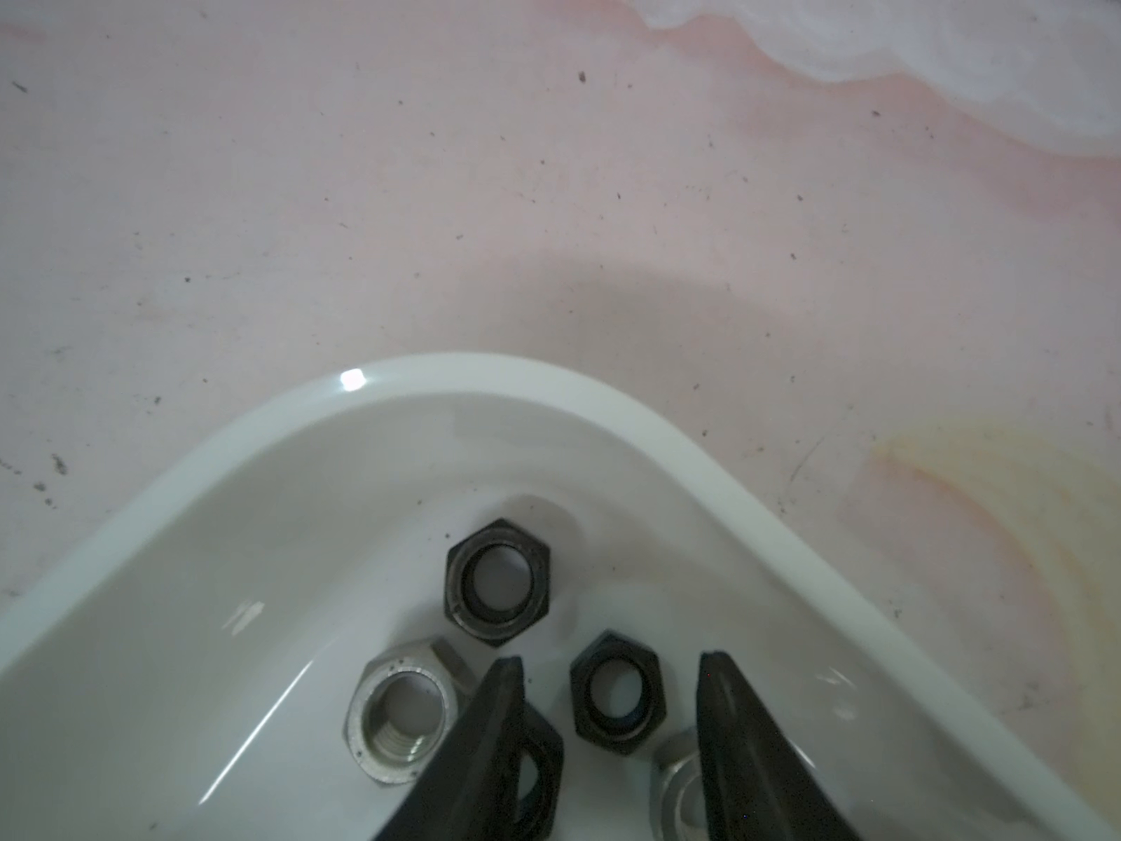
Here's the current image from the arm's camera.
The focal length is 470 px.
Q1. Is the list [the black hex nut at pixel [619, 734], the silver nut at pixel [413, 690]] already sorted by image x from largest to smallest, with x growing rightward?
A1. yes

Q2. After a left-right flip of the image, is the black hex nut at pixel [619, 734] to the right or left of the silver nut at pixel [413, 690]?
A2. left

